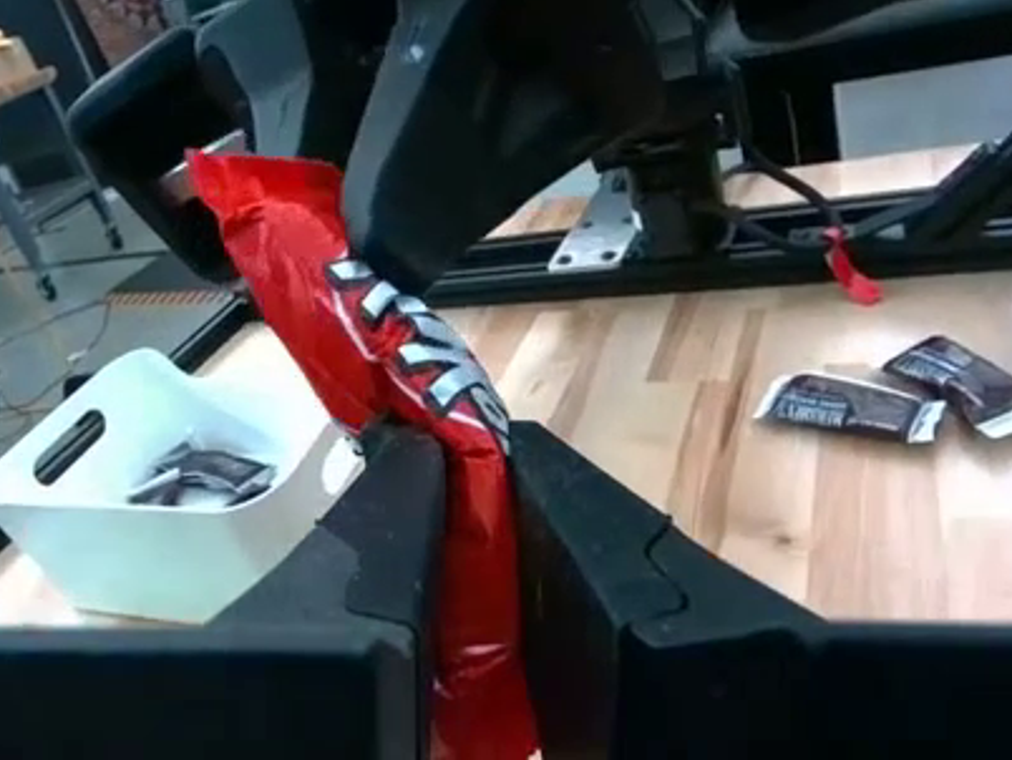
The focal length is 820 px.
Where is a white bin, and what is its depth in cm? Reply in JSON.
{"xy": [137, 559], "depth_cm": 36.6}
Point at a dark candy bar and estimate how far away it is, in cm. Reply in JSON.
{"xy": [814, 398], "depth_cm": 37.0}
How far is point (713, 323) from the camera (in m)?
0.469
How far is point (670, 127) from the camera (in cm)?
46.0
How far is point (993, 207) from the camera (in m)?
0.414
